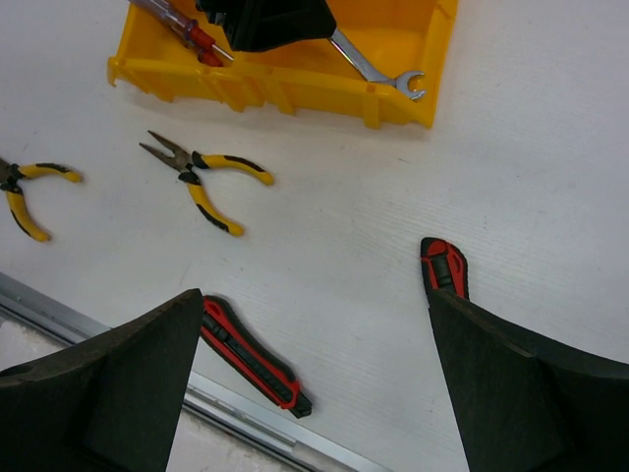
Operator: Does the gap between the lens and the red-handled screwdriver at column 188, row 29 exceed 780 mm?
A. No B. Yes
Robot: A
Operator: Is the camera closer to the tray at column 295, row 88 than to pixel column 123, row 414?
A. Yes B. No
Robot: B
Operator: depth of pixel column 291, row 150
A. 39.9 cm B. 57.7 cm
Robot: A
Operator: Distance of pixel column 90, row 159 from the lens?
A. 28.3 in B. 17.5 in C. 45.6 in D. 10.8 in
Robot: B
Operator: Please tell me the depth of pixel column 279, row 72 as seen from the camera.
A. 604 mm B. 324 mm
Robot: B
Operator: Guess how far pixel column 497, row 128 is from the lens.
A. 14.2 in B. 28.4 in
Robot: A
